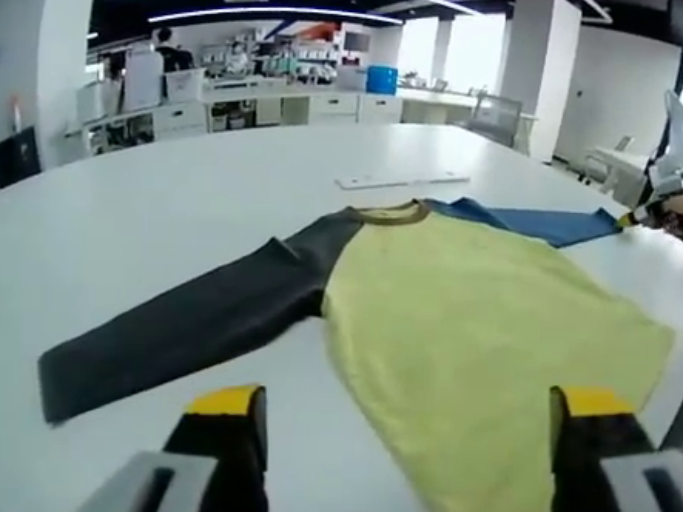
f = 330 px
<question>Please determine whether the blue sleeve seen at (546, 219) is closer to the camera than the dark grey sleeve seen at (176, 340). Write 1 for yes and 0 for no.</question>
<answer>0</answer>
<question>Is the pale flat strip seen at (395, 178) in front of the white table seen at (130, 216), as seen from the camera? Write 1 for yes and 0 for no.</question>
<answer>0</answer>
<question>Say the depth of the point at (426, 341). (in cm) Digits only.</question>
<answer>26.9</answer>
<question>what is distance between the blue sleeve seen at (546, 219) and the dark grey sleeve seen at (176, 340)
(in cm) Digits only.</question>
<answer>59.0</answer>
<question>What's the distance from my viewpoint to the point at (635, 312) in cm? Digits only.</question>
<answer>28.2</answer>
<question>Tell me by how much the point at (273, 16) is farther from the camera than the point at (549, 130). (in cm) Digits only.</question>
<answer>170.2</answer>
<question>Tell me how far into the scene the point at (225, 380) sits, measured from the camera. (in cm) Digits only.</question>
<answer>23.5</answer>
